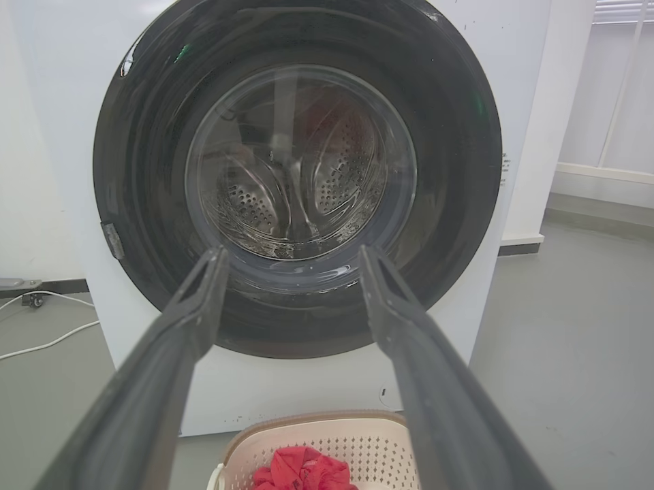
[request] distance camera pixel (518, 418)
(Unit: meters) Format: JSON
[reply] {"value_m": 0.685}
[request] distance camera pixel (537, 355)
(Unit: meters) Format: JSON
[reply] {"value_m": 0.852}
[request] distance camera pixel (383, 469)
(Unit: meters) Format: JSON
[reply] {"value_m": 0.547}
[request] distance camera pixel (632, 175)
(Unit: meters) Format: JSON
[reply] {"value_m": 1.552}
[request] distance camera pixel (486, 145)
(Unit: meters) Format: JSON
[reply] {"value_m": 0.407}
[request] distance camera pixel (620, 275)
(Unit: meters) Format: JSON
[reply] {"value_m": 1.165}
